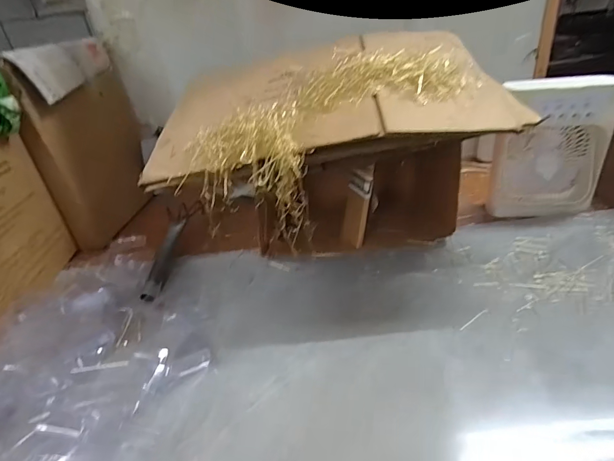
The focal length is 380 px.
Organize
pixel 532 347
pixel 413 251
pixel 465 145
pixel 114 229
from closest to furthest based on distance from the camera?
pixel 532 347 → pixel 413 251 → pixel 114 229 → pixel 465 145

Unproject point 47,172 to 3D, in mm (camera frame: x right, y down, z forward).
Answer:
(-500, -112, 753)

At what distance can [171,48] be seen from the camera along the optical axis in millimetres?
959

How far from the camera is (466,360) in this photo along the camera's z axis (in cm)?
46.1

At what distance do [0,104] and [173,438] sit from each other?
0.585 meters

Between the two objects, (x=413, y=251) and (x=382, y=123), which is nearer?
(x=382, y=123)

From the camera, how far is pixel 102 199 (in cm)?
88.4

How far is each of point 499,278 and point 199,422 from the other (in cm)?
47.5

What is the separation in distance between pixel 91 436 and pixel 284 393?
220mm

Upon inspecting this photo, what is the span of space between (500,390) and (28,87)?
2.885 ft

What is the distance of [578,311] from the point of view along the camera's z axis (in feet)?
1.692

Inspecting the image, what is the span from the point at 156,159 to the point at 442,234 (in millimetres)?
489

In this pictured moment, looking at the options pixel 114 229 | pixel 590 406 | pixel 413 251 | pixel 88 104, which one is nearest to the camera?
pixel 590 406

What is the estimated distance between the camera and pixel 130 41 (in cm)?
98.6

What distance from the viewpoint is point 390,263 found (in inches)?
25.56

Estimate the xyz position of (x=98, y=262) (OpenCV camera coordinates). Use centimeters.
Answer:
(-36.0, 5.6, 67.2)

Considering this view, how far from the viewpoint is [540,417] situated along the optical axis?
402 mm

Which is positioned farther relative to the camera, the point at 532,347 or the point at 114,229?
the point at 114,229

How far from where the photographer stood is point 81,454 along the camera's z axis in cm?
41.9

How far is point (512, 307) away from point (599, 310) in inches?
4.70

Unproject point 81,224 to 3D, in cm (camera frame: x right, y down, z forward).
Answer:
(-48.3, -1.4, 83.3)

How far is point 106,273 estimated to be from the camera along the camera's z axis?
0.650m

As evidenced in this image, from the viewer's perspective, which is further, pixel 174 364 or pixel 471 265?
pixel 471 265
